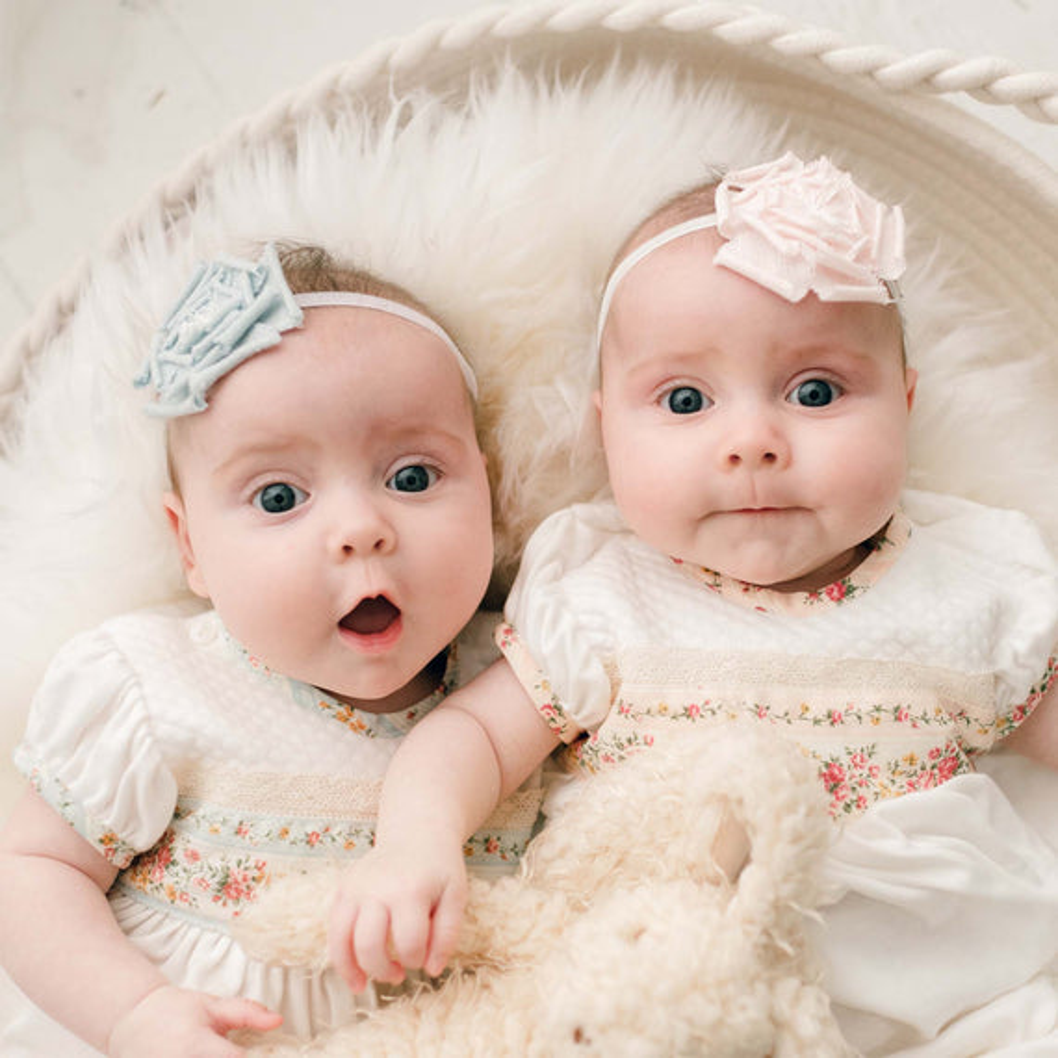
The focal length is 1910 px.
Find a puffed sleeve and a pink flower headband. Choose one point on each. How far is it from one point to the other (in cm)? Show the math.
Puffed sleeve: at (97, 750), depth ≈ 75.5 cm
Pink flower headband: at (793, 234), depth ≈ 74.6 cm
Offset across the image ≈ 34.1 cm
Depth offset = 75.5 − 74.6 = 0.9 cm
Total distance = √(offset across the image² + depth offset²) = √(34.1² + 0.9²) = 34.1 cm
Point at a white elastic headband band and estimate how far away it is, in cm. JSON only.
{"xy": [687, 232], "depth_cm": 78.2}
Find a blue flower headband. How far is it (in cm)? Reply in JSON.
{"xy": [245, 329], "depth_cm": 75.3}
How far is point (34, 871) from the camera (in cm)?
75.0
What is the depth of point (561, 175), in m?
0.848
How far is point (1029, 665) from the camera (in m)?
0.782
